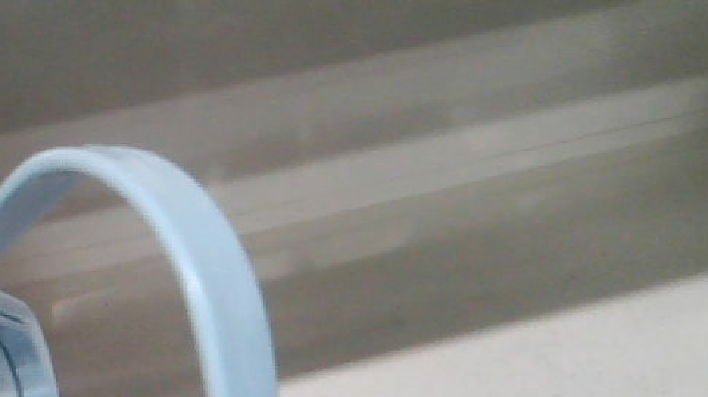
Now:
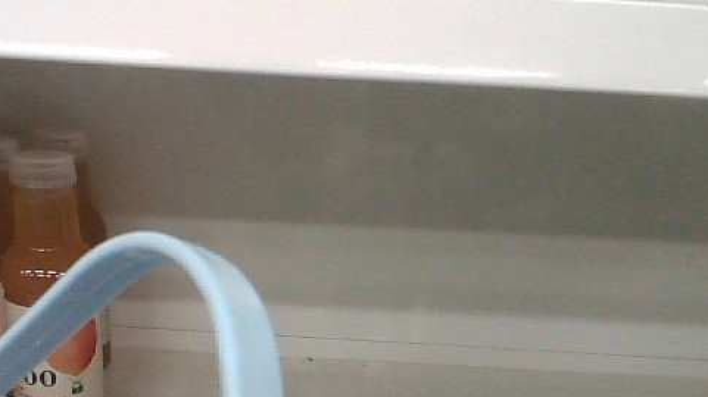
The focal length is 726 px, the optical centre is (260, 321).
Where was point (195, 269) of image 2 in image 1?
moved
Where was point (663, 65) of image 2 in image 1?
out of view
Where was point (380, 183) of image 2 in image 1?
[209, 41]
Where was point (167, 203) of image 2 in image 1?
out of view
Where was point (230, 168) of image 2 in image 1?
[39, 65]
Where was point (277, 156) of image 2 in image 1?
[88, 39]
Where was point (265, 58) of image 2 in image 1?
out of view
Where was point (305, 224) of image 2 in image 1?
[143, 108]
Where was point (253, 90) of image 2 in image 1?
out of view
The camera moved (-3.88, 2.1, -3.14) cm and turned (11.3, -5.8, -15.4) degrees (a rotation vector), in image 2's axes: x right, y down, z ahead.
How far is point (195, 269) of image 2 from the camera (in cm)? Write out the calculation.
In image 1: it moved, so can't triangulate
Depth by eye ≈ 11.1 cm
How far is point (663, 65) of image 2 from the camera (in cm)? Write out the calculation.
In image 1: out of view, so can't triangulate
Depth by eye ≈ 23.2 cm
